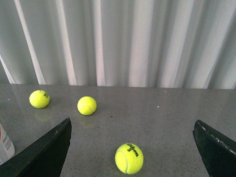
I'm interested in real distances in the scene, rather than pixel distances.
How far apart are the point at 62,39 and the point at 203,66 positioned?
647mm

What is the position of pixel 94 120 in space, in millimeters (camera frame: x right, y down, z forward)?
(-83, 105, 511)

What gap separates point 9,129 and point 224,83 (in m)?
0.92

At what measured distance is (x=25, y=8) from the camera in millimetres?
558

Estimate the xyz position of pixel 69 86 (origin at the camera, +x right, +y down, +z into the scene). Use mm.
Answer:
(-238, -17, 713)

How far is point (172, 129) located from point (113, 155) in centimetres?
21.6

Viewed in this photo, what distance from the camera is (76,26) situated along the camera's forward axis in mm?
607

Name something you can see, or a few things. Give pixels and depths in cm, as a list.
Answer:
- can (5,148): 35.3 cm

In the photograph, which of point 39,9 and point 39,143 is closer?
point 39,143

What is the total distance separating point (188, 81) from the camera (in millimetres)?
739

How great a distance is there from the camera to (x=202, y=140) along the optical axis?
8.8 cm

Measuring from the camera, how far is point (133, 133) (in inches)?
18.17

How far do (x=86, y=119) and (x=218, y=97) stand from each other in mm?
584

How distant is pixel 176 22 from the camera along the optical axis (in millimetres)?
591

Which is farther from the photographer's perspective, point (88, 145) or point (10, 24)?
point (10, 24)

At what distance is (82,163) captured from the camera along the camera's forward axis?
369 mm

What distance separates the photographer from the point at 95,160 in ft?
1.24

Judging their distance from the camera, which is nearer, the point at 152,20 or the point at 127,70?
the point at 152,20
